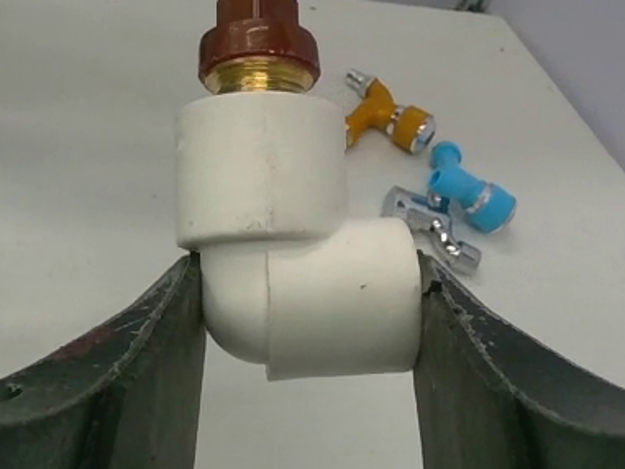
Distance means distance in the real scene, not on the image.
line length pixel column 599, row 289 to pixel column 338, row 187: 48.0 centimeters.
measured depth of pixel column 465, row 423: 9.2 centimeters.
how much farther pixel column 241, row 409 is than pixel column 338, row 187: 25.1 centimeters.
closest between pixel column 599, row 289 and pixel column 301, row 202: Pixel column 301, row 202.
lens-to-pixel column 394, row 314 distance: 12.9 centimeters.
